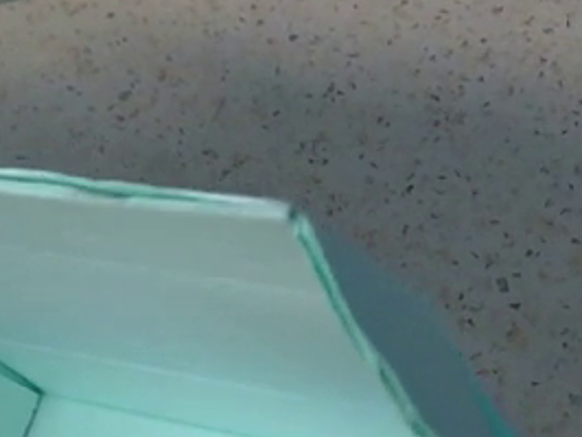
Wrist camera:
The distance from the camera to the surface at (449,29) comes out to 0.29 meters.
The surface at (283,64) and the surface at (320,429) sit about 0.14 meters from each other.
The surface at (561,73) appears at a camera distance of 0.27 meters.
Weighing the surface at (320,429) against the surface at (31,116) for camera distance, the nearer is the surface at (320,429).
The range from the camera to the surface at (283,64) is 0.31 meters.
